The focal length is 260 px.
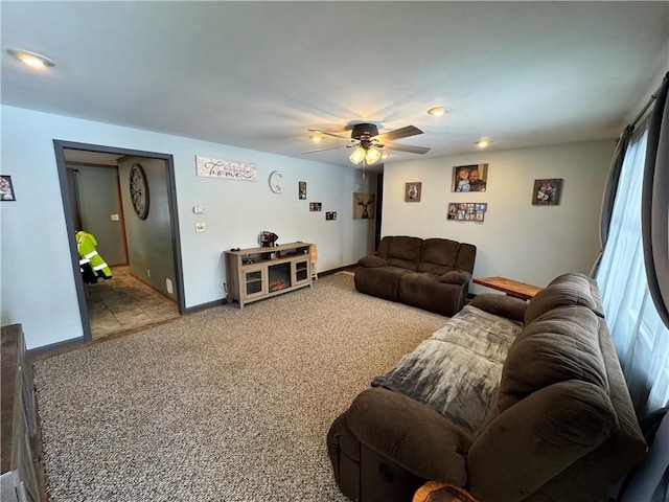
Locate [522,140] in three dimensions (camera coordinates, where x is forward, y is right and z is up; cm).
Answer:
(328, 234, 137)

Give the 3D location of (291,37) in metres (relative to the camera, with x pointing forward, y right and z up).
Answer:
(1.31, -0.22, 1.06)

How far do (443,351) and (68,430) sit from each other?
2617mm

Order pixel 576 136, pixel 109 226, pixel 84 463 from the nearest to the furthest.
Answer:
pixel 84 463, pixel 576 136, pixel 109 226

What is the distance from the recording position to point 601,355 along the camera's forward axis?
1.19 meters

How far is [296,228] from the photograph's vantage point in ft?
16.1

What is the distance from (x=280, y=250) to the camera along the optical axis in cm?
444

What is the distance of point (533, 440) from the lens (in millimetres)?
812

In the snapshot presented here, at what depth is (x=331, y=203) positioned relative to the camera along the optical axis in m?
5.54

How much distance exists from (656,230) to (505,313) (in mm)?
1680

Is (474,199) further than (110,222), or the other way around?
(110,222)

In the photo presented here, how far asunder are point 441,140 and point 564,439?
326 centimetres

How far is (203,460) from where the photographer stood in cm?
157

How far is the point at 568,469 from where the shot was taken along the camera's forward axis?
82cm

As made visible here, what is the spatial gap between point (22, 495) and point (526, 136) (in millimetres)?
4527

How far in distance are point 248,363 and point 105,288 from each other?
387cm

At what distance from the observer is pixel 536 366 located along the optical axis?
1.02m

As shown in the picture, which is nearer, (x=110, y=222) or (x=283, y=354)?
(x=283, y=354)

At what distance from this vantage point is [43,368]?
7.77 ft

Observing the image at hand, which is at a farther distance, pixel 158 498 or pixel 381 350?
pixel 381 350

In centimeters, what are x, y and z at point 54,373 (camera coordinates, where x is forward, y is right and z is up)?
(230, -245, -107)

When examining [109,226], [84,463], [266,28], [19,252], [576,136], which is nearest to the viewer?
[266,28]

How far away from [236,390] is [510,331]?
2369 millimetres
